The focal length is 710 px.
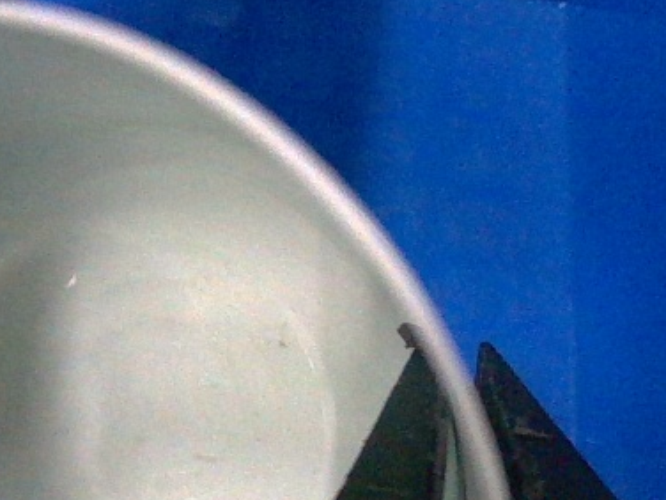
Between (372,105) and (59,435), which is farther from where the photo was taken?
(372,105)

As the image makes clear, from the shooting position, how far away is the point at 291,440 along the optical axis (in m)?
0.113

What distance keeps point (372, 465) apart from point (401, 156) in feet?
0.830

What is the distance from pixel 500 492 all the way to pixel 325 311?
0.037 meters

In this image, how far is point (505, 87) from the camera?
337mm

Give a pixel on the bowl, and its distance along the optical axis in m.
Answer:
[77, 364], 0.122 m

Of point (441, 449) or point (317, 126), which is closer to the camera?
point (441, 449)

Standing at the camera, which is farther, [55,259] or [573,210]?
[573,210]

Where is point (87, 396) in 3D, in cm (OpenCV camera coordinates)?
(-4.0, 2.4, 12.1)

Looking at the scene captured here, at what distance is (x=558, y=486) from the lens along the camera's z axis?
7.2 centimetres

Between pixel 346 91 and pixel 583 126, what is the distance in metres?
0.110

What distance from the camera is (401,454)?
7.6 cm

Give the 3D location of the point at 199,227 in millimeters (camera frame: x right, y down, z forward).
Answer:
(-21, -4, 115)

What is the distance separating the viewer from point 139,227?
11.8cm

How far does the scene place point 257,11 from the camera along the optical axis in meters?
0.349

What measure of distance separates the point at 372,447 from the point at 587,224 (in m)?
0.231

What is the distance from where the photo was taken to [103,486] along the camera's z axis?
0.399 feet

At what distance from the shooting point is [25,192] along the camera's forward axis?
120mm
